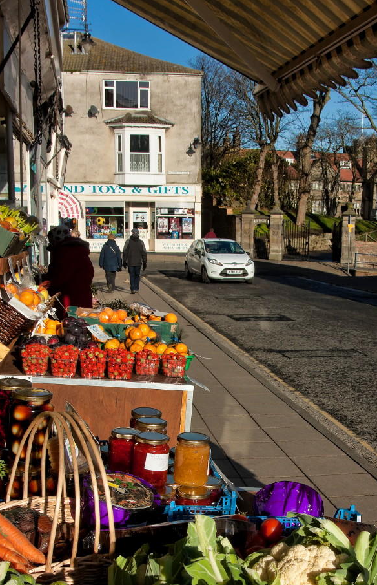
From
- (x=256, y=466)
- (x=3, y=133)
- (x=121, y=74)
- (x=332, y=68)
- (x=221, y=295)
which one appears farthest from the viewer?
(x=121, y=74)

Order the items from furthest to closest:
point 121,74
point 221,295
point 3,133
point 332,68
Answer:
point 121,74, point 221,295, point 3,133, point 332,68

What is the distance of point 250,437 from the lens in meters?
6.36

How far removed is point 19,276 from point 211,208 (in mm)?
44076

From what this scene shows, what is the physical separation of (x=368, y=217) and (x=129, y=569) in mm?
60658

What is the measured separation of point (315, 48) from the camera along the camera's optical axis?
402 centimetres

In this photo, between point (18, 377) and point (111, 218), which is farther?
point (111, 218)

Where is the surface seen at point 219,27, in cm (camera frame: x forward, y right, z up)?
(413, 20, 170)

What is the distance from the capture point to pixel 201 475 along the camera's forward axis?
3.33m

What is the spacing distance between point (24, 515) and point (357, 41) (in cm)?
305

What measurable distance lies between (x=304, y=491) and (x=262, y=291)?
1729 cm

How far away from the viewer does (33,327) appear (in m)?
5.58

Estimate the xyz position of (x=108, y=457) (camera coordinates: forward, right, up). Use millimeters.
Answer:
(3581, -458, -950)

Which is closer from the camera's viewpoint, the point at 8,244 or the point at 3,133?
the point at 8,244

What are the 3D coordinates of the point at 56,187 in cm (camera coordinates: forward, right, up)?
(1935, -404, 320)

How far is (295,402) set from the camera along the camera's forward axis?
7.79 meters

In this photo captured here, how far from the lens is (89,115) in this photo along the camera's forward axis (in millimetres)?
40304

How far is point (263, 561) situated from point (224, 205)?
48.9 metres

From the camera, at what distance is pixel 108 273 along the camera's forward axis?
62.4ft

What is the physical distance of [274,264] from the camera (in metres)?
32.5

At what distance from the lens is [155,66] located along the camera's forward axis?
41.4m

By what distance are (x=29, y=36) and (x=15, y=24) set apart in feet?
4.54

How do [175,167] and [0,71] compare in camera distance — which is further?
[175,167]
